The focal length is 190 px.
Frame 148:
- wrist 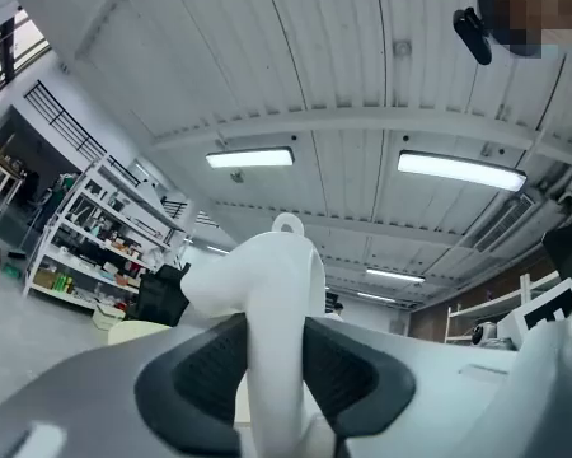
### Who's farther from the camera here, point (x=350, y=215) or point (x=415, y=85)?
Point (x=350, y=215).

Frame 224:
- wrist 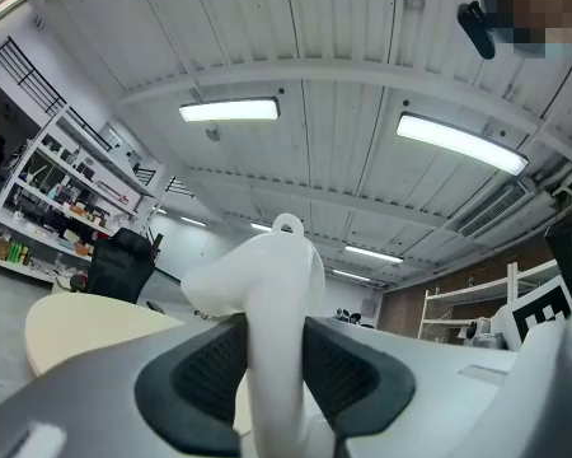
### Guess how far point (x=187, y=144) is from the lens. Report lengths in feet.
~9.4 ft.

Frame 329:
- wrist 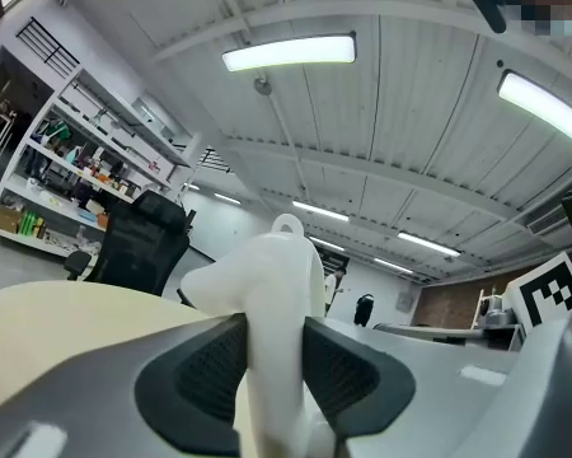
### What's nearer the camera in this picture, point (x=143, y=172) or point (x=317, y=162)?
Point (x=143, y=172).

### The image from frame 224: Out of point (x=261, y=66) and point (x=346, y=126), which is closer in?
Point (x=261, y=66).

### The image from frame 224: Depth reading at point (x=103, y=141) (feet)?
~16.4 ft.

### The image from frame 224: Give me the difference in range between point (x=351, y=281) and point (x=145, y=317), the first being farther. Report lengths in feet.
~16.9 ft.

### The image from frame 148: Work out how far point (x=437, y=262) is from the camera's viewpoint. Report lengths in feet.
~11.1 ft.

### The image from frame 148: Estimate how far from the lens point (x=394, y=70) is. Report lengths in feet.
~3.6 ft.

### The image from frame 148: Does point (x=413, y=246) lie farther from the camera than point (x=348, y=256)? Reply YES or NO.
NO.

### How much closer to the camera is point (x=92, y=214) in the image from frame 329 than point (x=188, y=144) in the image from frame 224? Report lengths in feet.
4.4 ft.

